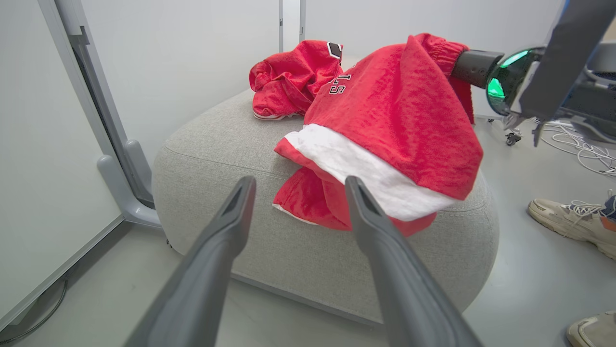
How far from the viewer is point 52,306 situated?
1.530 feet

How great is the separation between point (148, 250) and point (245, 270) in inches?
14.08

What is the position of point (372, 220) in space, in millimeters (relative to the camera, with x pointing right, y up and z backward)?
(21, -17, -76)

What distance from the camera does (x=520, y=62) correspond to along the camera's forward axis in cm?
15.0

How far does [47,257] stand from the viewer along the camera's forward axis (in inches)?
17.24

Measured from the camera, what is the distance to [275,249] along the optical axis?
35.1 cm

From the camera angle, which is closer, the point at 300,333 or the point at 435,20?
the point at 300,333

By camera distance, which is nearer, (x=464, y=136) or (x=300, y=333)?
(x=464, y=136)

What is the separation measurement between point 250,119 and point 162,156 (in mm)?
157

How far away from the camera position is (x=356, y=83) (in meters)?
0.208

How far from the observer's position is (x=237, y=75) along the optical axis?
1.004 meters

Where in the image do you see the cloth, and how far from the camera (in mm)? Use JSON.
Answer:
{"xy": [394, 111], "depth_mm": 182}

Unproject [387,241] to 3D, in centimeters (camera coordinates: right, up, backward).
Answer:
(2.4, -2.2, -6.9)

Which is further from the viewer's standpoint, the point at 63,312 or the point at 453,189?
the point at 63,312

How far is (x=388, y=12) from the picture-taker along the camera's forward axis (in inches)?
43.16

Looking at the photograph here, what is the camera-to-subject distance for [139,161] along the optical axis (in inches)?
24.10

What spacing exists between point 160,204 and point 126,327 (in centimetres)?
27.4

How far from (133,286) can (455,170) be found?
26.33 inches
